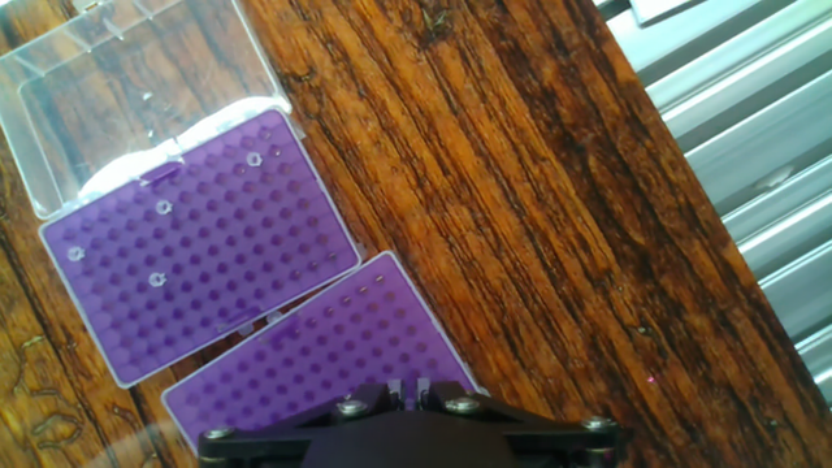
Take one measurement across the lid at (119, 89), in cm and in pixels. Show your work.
Actual size ~ 13.0 cm
Edge pixels: (8, 140), (250, 31)
Apparent size = sqrt((250 - 8)**2 + (140 - 31)**2) = 265 px
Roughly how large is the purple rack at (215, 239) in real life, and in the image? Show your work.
Actual size ~ 12.2 cm
Edge pixels: (78, 310), (321, 183)
Apparent size = sqrt((321 - 78)**2 + (310 - 183)**2) = 274 px
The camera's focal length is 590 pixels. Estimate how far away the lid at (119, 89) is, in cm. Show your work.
Depth = focal length * actual size / apparent size = 590 * 13.0 / 265 = 28.9 cm
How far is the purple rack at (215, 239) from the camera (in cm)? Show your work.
Depth = focal length * actual size / apparent size = 590 * 12.2 / 274 = 26.3 cm
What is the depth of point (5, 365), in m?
0.31
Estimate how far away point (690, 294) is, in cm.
30.6
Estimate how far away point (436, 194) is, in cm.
30.6
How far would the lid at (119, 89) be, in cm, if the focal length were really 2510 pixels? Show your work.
Depth = focal length * actual size / apparent size = 2510 * 13.0 / 265 = 123.1 cm
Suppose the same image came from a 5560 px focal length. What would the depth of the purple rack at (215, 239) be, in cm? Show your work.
Depth = focal length * actual size / apparent size = 5560 * 12.2 / 274 = 247.6 cm
